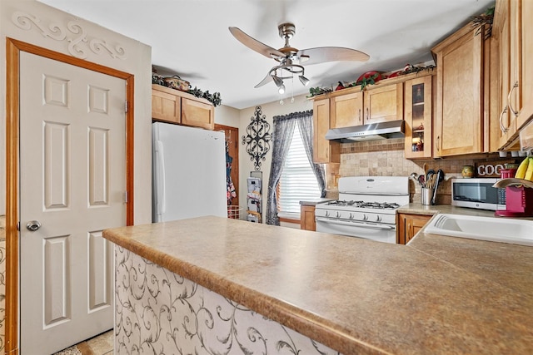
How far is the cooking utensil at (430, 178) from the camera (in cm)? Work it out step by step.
Opposite edges: (431, 169), (428, 188)
True span: about 20.4 cm
Span in the image = sqrt((431 - 428)^2 + (188 - 169)^2) = 19 px
Focal length: about 270 px
Depth = focal length * true span / span in the image = 270 * 20.4 / 19 = 289.9 cm
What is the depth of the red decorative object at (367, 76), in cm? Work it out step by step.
Opposite edges: (357, 78), (382, 76)
True span: about 28.9 cm
Span in the image = sqrt((382 - 357)^2 + (78 - 76)^2) = 25 px
Depth = focal length * true span / span in the image = 270 * 28.9 / 25 = 312.1 cm
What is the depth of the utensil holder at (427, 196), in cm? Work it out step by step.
Opposite edges: (426, 187), (426, 205)
True span: about 18.1 cm
Span in the image = 205 - 187 = 18 px
Depth = focal length * true span / span in the image = 270 * 18.1 / 18 = 271.5 cm
